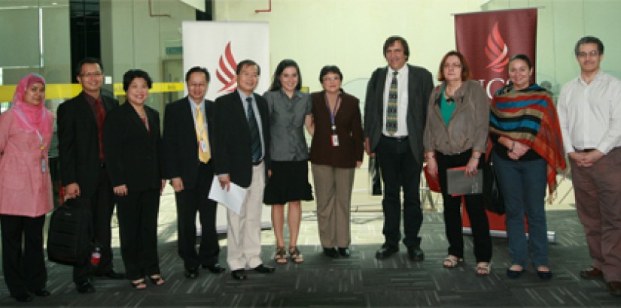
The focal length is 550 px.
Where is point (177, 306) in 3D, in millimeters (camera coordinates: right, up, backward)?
(-755, -863, -3141)

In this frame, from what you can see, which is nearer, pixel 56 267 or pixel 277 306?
pixel 277 306

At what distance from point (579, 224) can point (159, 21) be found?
17.1 feet

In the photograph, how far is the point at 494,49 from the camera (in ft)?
14.8

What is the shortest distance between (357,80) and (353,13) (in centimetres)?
96

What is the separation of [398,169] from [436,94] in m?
0.65

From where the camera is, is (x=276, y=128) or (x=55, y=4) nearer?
(x=276, y=128)

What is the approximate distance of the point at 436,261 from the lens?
402 cm

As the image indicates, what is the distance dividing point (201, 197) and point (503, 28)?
8.96 ft

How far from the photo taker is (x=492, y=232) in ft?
15.7

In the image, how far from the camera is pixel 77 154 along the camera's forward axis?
3.42 meters

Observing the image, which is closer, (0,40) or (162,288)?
(162,288)

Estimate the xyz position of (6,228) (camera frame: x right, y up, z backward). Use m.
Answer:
(-1.79, -0.44, -3.26)

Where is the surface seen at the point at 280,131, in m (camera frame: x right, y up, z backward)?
(-0.21, 0.16, -3.92)

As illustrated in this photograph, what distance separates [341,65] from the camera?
26.0ft

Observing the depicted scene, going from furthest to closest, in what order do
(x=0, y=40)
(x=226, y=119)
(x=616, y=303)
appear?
(x=0, y=40) > (x=226, y=119) > (x=616, y=303)

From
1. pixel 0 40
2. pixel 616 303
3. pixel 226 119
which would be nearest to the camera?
pixel 616 303

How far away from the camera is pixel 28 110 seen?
327cm

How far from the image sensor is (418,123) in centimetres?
394

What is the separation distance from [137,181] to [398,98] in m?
1.89

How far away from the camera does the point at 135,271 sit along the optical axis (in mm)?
3479

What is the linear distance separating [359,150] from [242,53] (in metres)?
1.45

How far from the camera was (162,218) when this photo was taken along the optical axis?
591 centimetres
